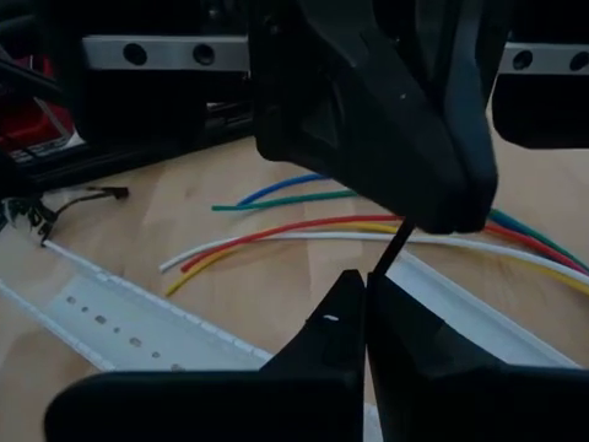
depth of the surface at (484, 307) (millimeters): 214
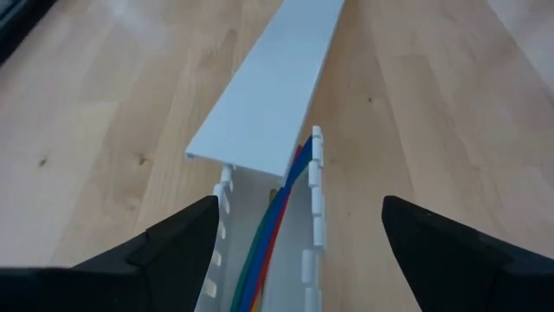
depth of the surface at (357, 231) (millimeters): 162
